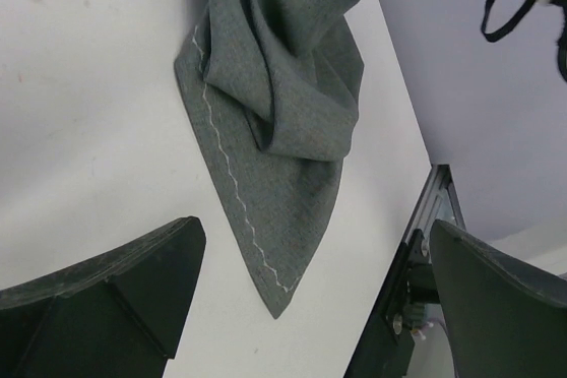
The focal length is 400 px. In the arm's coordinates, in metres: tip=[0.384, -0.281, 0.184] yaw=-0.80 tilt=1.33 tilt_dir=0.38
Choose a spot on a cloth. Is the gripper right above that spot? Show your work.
Cloth: pixel (269, 65)
Spot straight below the gripper: (87, 238)
Gap right in the image ≈ 0.114 m
Gap up in the image ≈ 0.156 m
Image right, in the arm's axes = (cos(yaw), sin(yaw)) = (cos(-0.80), sin(-0.80)) = (0.697, -0.717)
Image up, in the arm's axes = (-sin(yaw), cos(yaw)) = (0.717, 0.697)
Move = gap right × image right + gap up × image up = 0.114 × (0.697, -0.717) + 0.156 × (0.717, 0.697) = (0.191, 0.027) m
New position = tip + move = (0.384, -0.281) + (0.191, 0.027) = (0.575, -0.254) m
Length of the move = √(0.191² + 0.027²) = 0.193 m
Lined up (within 0.02 m)? 0.193 ≥ 0.02, so no
